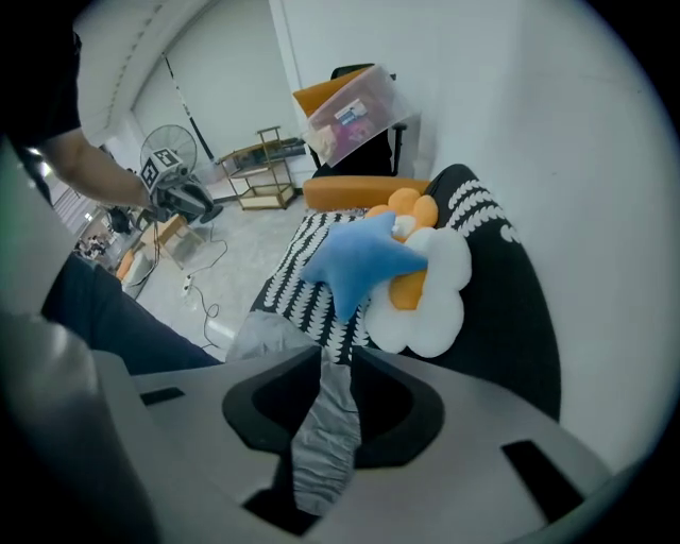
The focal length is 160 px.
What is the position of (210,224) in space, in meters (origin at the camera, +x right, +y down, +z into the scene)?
(-1.773, -0.613, 1.792)

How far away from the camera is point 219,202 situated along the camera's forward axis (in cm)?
216.5

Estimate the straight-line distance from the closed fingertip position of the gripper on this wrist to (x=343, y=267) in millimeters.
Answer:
290

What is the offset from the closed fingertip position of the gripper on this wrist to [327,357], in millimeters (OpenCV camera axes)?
(-27, 176, 277)

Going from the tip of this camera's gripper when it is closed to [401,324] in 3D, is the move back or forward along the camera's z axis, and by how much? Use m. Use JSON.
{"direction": "forward", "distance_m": 0.242}

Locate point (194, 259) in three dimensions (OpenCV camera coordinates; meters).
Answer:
(-1.586, -0.106, 1.384)

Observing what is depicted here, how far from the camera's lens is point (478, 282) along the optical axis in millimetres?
236

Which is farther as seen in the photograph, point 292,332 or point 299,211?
point 299,211

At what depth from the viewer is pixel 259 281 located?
109.9cm

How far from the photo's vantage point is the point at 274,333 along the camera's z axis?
0.425 metres

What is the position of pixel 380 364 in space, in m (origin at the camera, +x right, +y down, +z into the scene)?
(0.022, 0.051, 0.077)

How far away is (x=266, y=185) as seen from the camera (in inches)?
67.26

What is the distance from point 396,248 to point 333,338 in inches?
11.26

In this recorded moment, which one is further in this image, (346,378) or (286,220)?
(286,220)

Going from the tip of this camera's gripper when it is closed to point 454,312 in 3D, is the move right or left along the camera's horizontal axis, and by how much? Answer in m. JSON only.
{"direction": "right", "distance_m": 0.206}

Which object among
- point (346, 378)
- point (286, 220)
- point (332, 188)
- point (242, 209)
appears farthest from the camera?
point (242, 209)

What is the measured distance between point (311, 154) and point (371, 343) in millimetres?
1211

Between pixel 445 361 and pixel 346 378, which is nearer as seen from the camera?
pixel 445 361

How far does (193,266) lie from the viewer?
1.319 meters

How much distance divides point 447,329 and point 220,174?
2.699 meters

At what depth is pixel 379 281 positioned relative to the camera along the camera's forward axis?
0.394 meters

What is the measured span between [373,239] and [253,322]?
0.440 m

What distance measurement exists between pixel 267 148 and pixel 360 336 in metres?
1.797

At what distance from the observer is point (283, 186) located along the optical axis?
1.599 metres

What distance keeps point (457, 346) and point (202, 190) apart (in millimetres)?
618

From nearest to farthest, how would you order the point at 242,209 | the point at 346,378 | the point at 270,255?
the point at 346,378 < the point at 270,255 < the point at 242,209

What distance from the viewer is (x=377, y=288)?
433 millimetres
